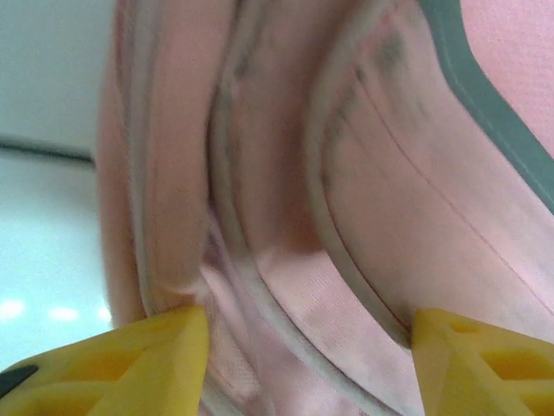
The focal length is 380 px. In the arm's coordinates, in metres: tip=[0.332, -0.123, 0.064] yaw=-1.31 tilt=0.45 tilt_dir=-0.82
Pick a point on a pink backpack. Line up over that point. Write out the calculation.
Pink backpack: at (354, 144)
Spot straight below the gripper: (288, 299)
Gap right in the image ≈ 0.020 m
Gap up in the image ≈ 0.042 m
Image right, in the arm's axes = (cos(yaw), sin(yaw)) = (cos(-1.31), sin(-1.31)) = (0.258, -0.966)
Image up, in the arm's axes = (-sin(yaw), cos(yaw)) = (0.966, 0.258)
Move = gap right × image right + gap up × image up = 0.020 × (0.258, -0.966) + 0.042 × (0.966, 0.258) = (0.046, -0.008) m
New position = tip + move = (0.332, -0.123) + (0.046, -0.008) = (0.378, -0.131) m
Length of the move = √(0.046² + (-0.008)²) = 0.047 m
Already lined up (within 0.02 m)? 0.047 ≥ 0.02, so no
